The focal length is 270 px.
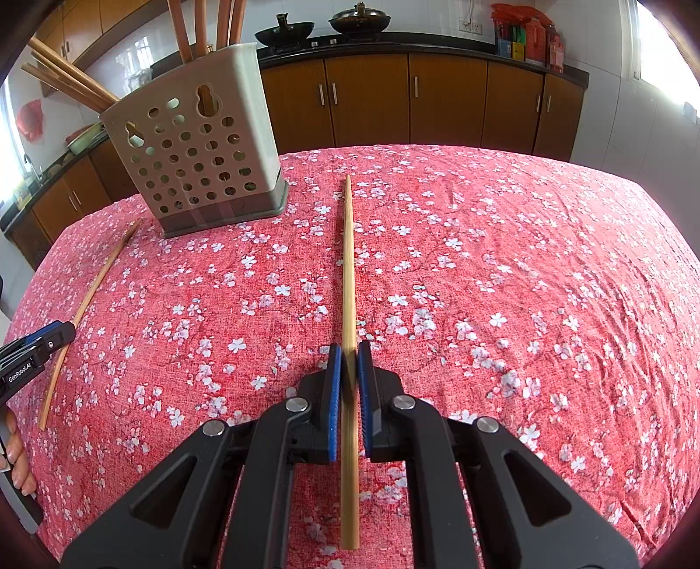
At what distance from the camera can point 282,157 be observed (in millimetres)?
296

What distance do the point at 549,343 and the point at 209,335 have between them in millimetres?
198

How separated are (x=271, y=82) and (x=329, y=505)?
1353 millimetres

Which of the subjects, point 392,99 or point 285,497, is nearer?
point 285,497

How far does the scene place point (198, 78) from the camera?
0.377ft

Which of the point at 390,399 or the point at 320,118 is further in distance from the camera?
the point at 320,118

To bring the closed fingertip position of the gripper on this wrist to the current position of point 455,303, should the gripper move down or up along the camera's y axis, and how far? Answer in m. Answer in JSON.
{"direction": "up", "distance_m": 0.026}

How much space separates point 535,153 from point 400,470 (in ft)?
5.918

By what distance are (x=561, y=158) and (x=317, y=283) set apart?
193.3cm

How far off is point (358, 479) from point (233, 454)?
56 millimetres

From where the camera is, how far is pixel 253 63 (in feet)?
0.448

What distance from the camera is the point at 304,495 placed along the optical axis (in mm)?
88

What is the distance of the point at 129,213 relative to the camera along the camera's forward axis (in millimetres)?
276

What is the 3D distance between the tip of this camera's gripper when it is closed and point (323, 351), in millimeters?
15

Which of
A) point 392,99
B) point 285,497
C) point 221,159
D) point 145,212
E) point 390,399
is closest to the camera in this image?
point 285,497

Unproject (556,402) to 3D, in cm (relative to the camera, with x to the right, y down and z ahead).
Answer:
(10.6, 6.0, 9.8)

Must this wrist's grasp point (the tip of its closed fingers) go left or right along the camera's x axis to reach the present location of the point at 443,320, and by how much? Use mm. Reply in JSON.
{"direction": "right", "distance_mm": 49}

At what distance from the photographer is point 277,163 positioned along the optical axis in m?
0.211

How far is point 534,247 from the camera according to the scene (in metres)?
0.169

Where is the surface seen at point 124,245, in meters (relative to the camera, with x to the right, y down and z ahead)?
(-0.256, -0.044, 0.226)

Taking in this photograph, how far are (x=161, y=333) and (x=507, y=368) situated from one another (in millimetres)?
207

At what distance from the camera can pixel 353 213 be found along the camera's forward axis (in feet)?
0.681

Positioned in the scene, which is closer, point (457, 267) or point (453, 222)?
point (457, 267)

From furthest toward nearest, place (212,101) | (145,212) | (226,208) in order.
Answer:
(145,212)
(226,208)
(212,101)

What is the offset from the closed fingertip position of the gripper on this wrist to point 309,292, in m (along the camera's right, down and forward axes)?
(-0.024, -0.032, 0.030)

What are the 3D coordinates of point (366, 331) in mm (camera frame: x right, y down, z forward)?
(9, 24, 139)

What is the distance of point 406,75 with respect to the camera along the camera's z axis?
3.098 feet
